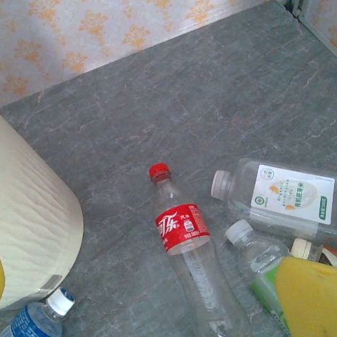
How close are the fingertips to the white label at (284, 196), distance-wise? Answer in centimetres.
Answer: 30.2 cm
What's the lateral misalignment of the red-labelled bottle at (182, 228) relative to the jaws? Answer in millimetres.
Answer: Right by 53 mm
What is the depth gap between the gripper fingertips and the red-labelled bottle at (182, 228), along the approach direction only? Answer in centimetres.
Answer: 20.2 cm
